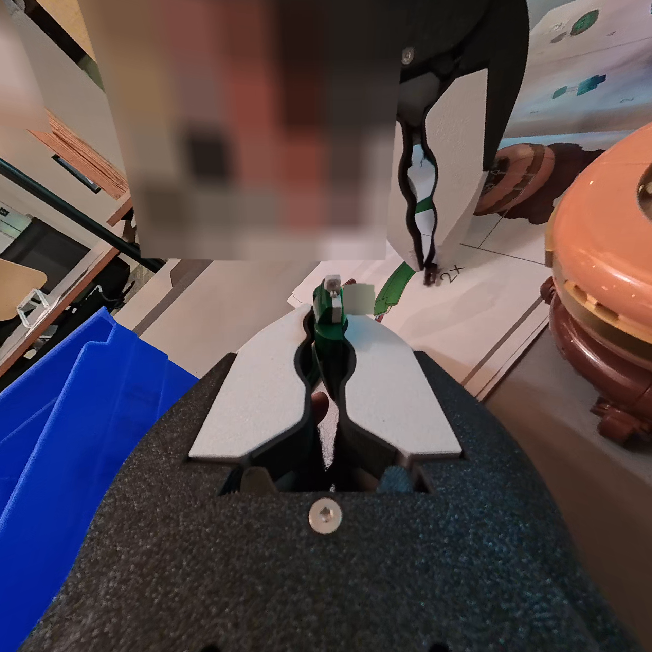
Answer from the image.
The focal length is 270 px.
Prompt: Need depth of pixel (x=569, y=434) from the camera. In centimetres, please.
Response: 10.5 centimeters.

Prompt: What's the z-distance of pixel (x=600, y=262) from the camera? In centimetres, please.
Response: 6.5 centimeters.

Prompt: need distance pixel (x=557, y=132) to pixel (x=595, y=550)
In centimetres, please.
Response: 23.2 centimeters.

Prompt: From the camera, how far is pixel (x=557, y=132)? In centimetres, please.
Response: 18.2 centimeters.

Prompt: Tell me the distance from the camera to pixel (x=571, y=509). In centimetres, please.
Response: 9.5 centimeters.

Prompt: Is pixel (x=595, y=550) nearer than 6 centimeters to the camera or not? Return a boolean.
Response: False

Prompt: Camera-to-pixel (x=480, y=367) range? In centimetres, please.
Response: 13.4 centimeters.

